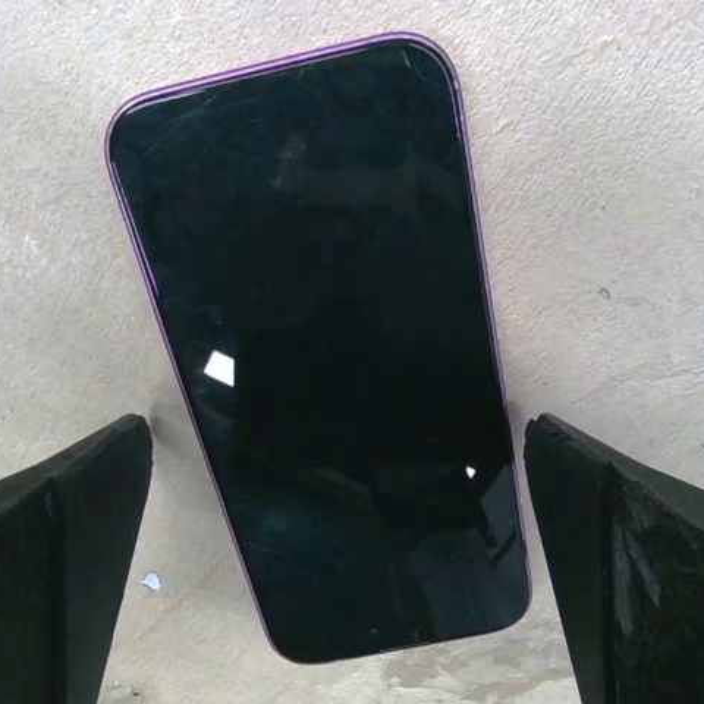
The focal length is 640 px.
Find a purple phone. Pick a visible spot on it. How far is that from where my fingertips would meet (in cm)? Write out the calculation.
Where the fingertips would meet: pixel (337, 427), depth ≈ 15.0 cm
Purple phone: pixel (292, 162), depth ≈ 12.7 cm
Forward = object depth − fingertip depth = 12.7 − 15.0 = -2.3 cm
Right of the fingertips ≈ -0.9 cm
Down from the fingertips ≈ -5.5 cm
Total distance = √(forward² + right² + down²) = √((-2.3)² + (-0.9)² + (-5.5)²) = 6.0 cm
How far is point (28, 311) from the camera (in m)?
0.144
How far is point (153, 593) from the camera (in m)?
0.176
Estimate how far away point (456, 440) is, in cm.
15.0
